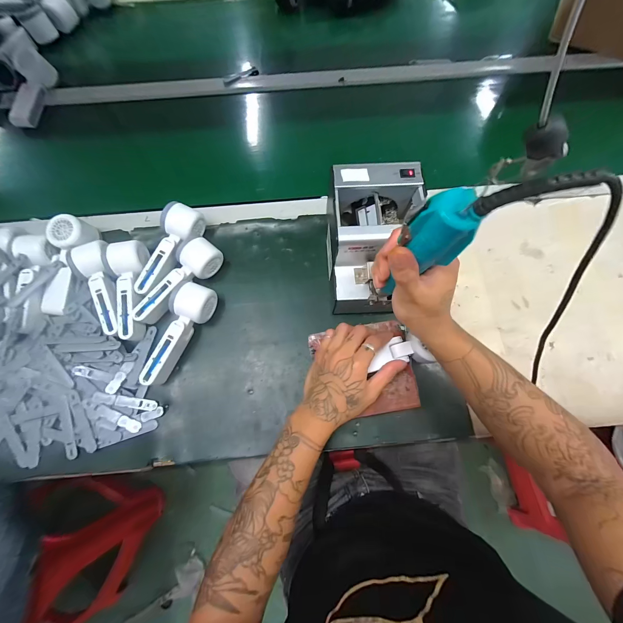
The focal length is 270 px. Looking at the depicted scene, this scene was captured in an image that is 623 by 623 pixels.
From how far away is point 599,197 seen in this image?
52.6 centimetres

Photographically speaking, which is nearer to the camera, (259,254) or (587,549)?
(587,549)

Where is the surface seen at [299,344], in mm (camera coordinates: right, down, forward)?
(-20, 55, 457)

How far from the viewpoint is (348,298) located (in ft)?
1.305

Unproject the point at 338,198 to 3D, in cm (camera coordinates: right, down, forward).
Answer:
(3.6, -15.4, 37.2)

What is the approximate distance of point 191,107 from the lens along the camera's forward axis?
4.368 feet

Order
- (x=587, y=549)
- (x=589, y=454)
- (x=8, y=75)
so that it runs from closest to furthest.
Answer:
(x=587, y=549) < (x=589, y=454) < (x=8, y=75)

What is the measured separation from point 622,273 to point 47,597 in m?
1.443

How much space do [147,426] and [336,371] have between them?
298 mm

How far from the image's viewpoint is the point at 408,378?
15.77 inches

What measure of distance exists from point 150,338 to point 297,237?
0.304 metres

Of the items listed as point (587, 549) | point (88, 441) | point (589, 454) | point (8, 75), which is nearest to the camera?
point (587, 549)

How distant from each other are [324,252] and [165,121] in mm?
1303

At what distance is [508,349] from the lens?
446mm

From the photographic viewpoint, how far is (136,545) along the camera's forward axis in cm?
93.5

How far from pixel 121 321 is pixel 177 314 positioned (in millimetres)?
88

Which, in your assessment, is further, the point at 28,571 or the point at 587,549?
the point at 28,571

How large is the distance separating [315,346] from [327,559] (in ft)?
1.047

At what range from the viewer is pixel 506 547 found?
99.4cm

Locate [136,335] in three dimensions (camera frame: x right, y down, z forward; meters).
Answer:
(-0.277, 0.038, 0.433)

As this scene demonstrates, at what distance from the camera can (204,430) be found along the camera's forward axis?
0.423 meters

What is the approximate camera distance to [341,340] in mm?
372

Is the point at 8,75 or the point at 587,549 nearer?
the point at 587,549
